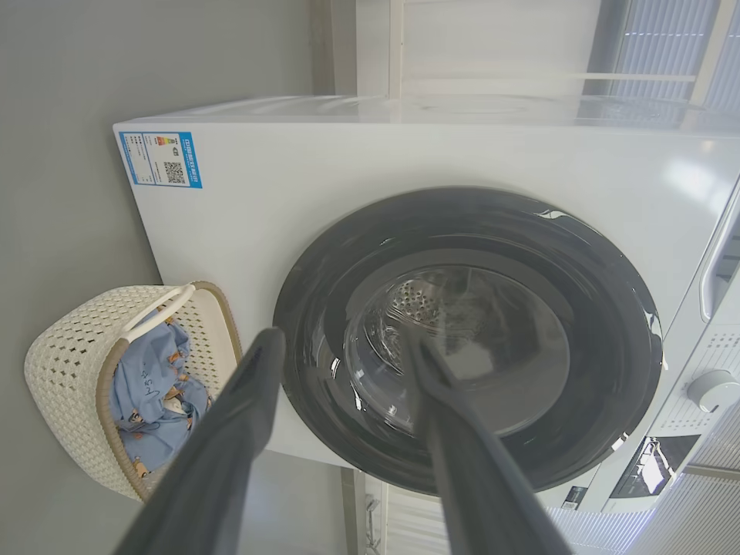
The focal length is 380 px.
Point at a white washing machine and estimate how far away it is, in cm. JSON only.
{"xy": [590, 233], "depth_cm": 36.1}
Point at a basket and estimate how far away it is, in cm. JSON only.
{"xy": [76, 351], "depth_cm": 38.6}
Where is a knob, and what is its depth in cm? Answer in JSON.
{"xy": [713, 390], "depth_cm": 43.7}
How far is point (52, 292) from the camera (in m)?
0.429
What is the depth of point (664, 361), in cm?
44.4
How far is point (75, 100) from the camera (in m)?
0.430
